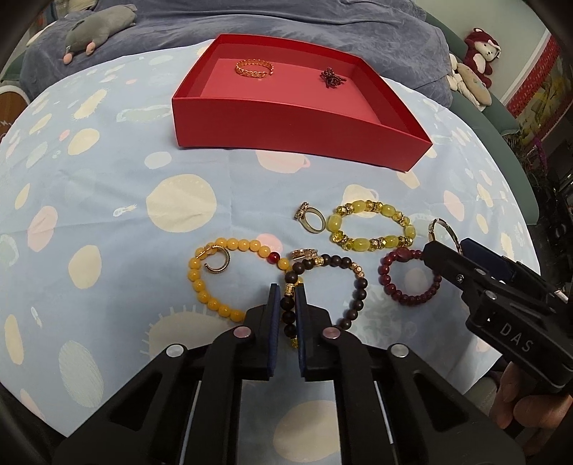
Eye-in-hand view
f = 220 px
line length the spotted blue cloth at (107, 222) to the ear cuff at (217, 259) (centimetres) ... 9
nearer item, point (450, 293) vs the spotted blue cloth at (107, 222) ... spotted blue cloth at (107, 222)
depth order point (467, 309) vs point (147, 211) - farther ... point (467, 309)
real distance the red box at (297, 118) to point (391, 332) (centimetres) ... 17
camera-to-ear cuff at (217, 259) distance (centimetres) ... 13
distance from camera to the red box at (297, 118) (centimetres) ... 15
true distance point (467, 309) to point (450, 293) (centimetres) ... 3
